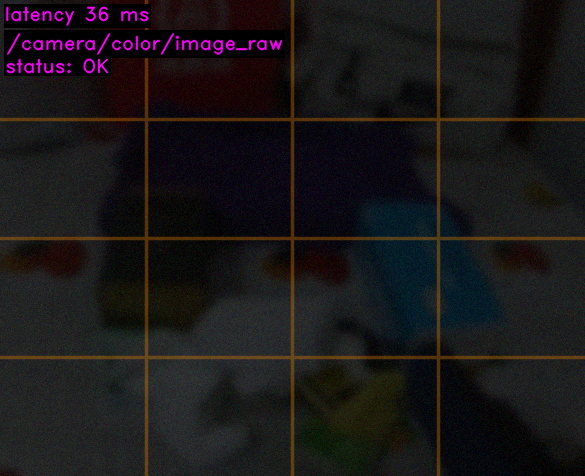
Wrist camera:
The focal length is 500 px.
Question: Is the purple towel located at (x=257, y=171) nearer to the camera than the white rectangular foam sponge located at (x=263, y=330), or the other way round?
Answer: The white rectangular foam sponge.

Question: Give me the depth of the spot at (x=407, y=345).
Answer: The spot at (x=407, y=345) sits about 360 mm away.

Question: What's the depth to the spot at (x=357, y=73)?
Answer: Depth: 625 mm.

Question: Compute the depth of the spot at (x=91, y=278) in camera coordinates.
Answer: 412 mm from the camera.

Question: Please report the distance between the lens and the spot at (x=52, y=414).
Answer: Somewhere near 301 mm.

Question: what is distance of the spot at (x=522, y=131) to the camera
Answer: Somewhere near 885 mm.

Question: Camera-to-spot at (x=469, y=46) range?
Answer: The spot at (x=469, y=46) sits about 642 mm away.

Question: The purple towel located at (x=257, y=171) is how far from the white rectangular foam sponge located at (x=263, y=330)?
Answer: 317 mm

